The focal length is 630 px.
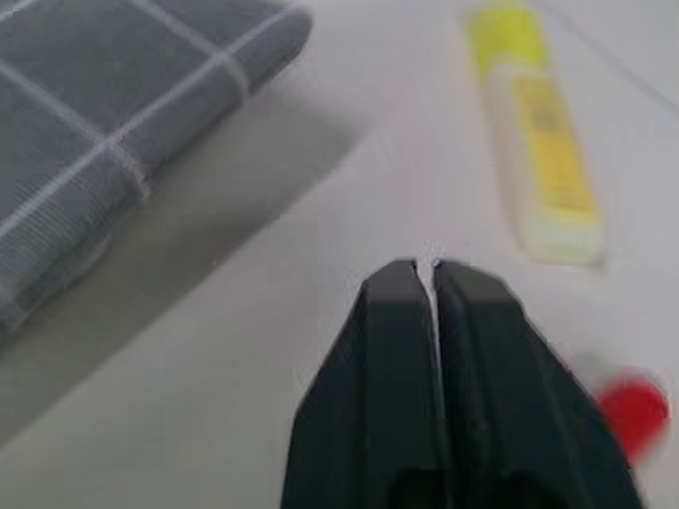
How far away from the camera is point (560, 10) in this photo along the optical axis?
0.279 m

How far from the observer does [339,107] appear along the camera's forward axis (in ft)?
0.635

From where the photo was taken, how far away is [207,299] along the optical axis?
14.6 centimetres

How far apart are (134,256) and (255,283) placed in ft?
0.093

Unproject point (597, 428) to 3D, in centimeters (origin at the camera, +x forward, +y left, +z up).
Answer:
(6.5, -2.7, -1.8)

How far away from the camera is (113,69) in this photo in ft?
0.477

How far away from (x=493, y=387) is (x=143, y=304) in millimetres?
97

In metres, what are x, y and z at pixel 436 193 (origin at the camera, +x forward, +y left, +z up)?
(0.183, -0.028, 0.018)

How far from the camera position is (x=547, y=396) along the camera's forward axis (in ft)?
0.214

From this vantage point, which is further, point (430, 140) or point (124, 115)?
point (430, 140)

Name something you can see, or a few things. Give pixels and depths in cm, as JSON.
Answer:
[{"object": "red marker", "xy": [633, 411], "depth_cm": 14.2}]

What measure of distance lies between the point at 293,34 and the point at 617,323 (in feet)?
0.399

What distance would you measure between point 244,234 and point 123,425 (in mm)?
54

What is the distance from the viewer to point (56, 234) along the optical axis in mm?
125

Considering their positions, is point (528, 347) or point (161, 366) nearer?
point (528, 347)

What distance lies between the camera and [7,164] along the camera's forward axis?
0.416 feet

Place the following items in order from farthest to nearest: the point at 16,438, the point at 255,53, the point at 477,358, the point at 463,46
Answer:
the point at 463,46
the point at 255,53
the point at 16,438
the point at 477,358

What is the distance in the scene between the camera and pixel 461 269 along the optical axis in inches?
3.51
